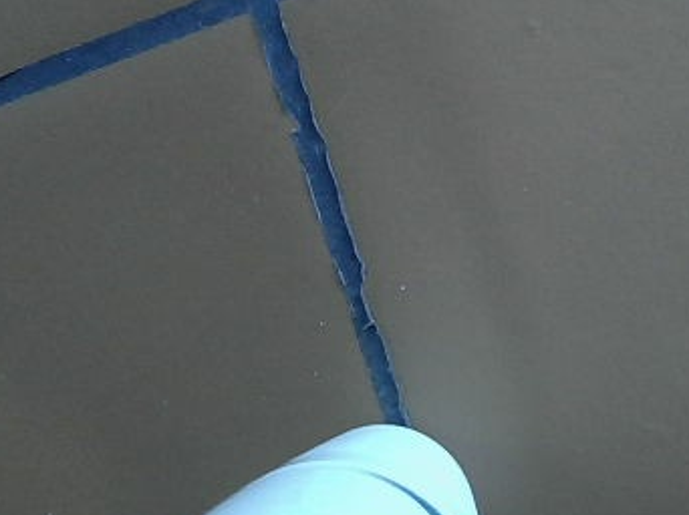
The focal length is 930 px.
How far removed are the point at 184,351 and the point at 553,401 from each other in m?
0.124

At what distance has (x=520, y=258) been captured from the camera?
0.298m

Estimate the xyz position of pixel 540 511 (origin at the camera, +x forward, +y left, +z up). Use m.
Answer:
(0.302, -0.064, -0.082)

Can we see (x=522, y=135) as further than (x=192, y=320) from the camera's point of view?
No

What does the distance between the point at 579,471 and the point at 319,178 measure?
127 mm

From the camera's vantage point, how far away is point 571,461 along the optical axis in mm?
299

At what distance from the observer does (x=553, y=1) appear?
29.1 centimetres

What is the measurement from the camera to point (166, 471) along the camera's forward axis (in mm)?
323

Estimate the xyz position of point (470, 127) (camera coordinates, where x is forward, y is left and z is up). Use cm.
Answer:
(29.8, -4.1, 4.2)

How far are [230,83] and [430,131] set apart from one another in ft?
0.225

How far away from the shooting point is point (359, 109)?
0.304 meters

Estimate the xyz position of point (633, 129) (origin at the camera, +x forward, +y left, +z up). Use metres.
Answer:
(0.289, -0.091, 0.040)

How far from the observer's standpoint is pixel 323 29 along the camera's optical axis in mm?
304

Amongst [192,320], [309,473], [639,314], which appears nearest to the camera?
[309,473]

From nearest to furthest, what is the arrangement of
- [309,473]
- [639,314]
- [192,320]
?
[309,473] → [639,314] → [192,320]

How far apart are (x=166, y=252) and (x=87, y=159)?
0.042 meters

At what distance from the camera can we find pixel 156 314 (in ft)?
1.050

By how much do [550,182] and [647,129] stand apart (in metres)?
0.034

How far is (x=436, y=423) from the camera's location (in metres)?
0.306

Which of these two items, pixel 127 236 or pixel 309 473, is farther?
pixel 127 236

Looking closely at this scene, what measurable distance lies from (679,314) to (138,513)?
192mm

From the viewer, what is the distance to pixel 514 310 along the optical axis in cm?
29.9
